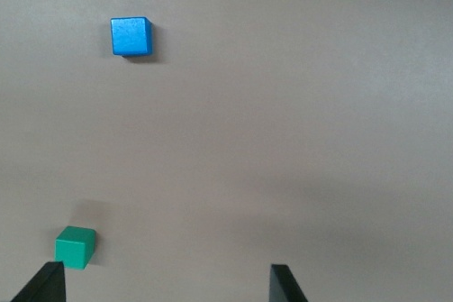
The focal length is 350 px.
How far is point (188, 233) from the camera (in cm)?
59.6
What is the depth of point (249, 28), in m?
0.523
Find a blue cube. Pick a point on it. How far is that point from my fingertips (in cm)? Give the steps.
Where the fingertips would meet: pixel (171, 272), depth ≈ 16.4 cm
Blue cube: pixel (131, 36), depth ≈ 48.7 cm
Forward = object depth - fingertip depth = 48.7 - 16.4 = 32.3 cm
Right of the fingertips ≈ -7.6 cm
Down from the fingertips ≈ -21.2 cm
Distance = √(forward² + right² + down²) = √(32.3² + (-7.6)² + (-21.2)²) = 39.4 cm
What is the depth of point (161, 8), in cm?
52.1
